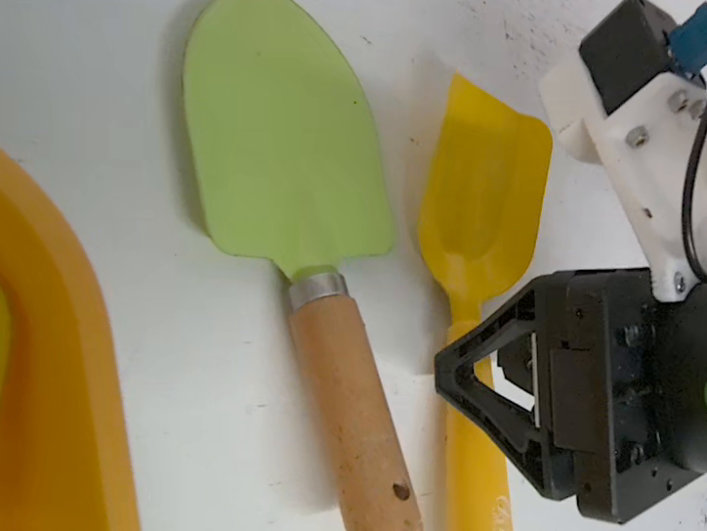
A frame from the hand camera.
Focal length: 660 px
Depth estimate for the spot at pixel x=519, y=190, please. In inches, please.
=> Maybe 11.9 inches.
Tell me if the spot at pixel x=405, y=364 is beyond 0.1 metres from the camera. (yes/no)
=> Yes
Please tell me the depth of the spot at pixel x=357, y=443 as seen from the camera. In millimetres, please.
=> 219 millimetres.
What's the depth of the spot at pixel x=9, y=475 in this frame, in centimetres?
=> Its depth is about 17.6 centimetres.
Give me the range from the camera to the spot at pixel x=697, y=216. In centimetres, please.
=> 17.7 centimetres or so.
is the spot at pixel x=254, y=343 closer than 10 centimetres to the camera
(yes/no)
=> No
